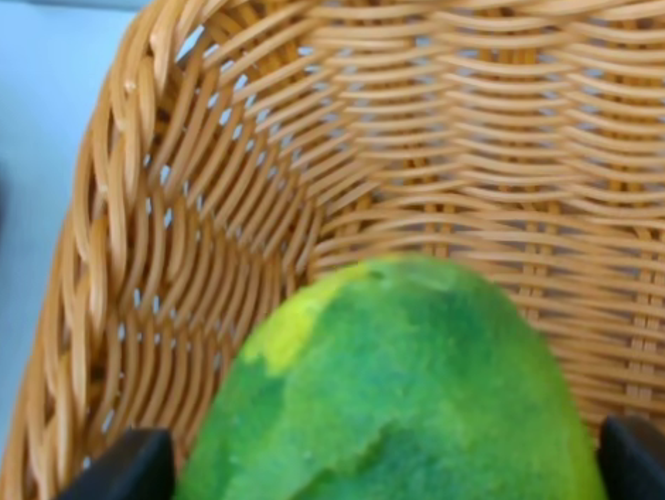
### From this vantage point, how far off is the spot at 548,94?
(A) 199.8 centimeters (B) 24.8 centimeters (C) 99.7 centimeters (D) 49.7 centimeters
(B)

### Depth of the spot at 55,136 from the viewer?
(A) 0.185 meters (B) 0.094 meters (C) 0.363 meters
(C)

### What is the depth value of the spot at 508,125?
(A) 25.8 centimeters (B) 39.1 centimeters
(A)

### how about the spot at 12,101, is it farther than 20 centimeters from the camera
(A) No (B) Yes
(B)

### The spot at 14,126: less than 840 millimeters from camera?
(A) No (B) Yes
(B)

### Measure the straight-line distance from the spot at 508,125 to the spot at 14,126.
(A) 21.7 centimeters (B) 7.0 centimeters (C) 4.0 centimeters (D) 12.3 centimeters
(A)

